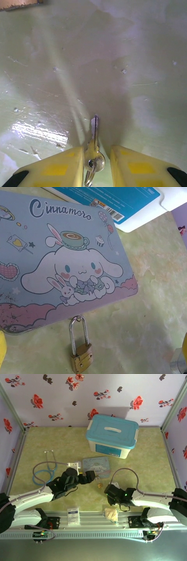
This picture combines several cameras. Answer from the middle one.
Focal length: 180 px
> So if I just push forward from here, do I pass within 50 mm of the small brass padlock seen at (x=81, y=355)?
No
> So if I just push forward from here, do I pass within 30 mm of the Cinnamoroll tin seen at (x=51, y=260)?
No
> Quick one: depth of the Cinnamoroll tin seen at (x=51, y=260)? Measure in mm. Roughly is fine.
170 mm
> how far in front of the tool tip is the small brass padlock seen at (x=81, y=355), along the approach
Measure in mm. Roughly is fine.
68 mm
